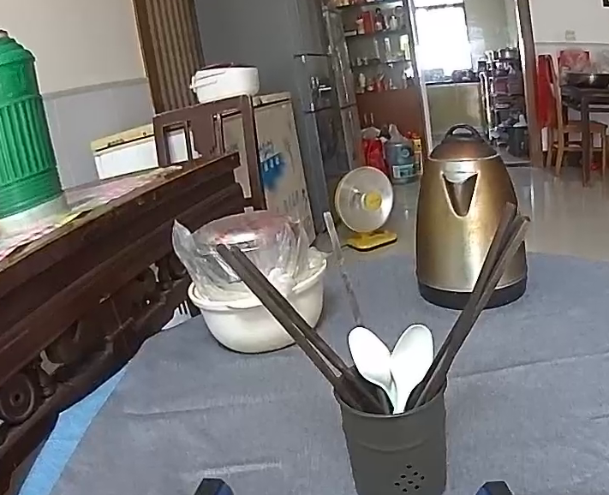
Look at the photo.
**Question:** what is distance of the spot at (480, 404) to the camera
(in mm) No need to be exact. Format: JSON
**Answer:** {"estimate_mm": 475}

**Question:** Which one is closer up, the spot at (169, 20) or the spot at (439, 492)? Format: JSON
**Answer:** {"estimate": "spot at (439, 492)"}

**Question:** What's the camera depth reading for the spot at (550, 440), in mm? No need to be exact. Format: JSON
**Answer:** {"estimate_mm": 404}

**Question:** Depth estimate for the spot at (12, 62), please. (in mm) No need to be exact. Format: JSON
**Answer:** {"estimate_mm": 706}

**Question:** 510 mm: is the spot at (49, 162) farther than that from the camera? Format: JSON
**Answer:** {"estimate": true}

